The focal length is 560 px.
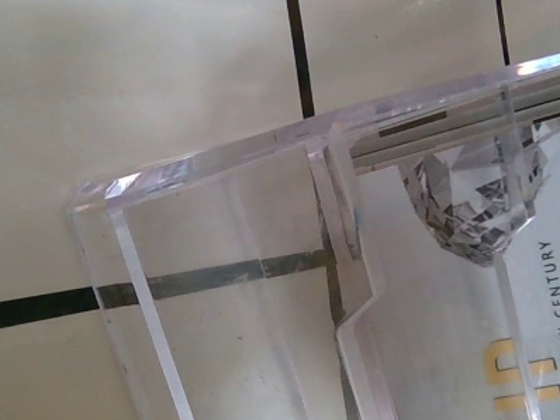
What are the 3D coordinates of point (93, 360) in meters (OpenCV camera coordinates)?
(-0.031, 0.025, 0.092)

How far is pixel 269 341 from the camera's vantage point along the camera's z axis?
115mm

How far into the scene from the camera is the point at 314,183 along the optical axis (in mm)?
128

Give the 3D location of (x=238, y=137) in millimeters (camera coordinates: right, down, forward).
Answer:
(-9, -15, 118)

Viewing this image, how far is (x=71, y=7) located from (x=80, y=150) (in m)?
0.025

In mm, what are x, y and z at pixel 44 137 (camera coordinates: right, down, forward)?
(-38, -12, 92)

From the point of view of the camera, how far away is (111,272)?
0.315ft

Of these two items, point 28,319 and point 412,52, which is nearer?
point 28,319

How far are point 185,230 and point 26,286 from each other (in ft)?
0.100

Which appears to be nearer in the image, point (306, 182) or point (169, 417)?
point (169, 417)

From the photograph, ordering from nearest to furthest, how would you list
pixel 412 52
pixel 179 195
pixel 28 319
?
pixel 28 319 → pixel 179 195 → pixel 412 52

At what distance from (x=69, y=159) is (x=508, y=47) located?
0.165 meters

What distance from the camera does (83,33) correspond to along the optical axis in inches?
3.90

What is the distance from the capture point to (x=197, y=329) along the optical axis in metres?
0.105

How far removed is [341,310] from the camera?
13.0 centimetres

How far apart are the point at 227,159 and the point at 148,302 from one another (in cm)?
3.3

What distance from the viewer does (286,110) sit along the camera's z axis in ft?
0.419

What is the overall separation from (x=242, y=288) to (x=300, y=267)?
0.054 feet

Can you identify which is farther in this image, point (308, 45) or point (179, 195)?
point (308, 45)

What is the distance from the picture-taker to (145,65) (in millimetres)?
106

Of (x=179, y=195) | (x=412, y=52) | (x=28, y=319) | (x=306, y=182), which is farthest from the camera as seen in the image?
(x=412, y=52)

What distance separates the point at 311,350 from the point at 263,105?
0.055 meters

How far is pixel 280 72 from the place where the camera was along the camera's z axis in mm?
128
